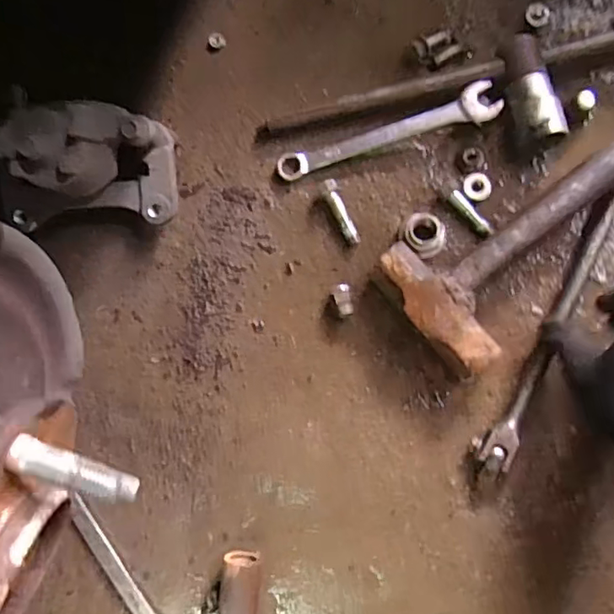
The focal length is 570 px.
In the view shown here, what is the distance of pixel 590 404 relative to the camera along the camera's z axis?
1.361ft

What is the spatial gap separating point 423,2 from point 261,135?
0.660 feet

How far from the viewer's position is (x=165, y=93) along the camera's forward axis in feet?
1.854

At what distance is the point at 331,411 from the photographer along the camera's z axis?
512 millimetres

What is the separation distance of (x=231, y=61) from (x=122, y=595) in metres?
0.513

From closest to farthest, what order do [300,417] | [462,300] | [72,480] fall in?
1. [72,480]
2. [462,300]
3. [300,417]

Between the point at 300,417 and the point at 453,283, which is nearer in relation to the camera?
the point at 453,283

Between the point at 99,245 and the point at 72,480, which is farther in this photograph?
the point at 99,245

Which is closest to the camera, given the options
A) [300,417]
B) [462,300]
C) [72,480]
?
[72,480]

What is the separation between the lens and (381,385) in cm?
50.8

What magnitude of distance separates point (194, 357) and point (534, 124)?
361mm

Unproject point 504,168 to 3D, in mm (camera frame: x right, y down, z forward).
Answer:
(181, -127, 521)

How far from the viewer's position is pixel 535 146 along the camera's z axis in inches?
18.97

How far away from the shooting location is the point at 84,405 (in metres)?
0.531

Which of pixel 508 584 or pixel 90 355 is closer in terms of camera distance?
pixel 508 584

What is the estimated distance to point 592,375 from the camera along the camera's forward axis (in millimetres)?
413

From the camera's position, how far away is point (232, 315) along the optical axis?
530 millimetres

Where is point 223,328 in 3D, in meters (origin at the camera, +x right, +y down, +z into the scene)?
(-0.077, 0.020, 0.530)

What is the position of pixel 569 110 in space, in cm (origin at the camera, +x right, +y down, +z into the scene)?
(23.1, -17.3, 50.1)

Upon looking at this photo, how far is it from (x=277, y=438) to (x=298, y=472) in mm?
35

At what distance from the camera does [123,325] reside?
0.541 m

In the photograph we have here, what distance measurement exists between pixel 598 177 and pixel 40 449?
17.82 inches

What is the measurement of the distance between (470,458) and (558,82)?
0.341m
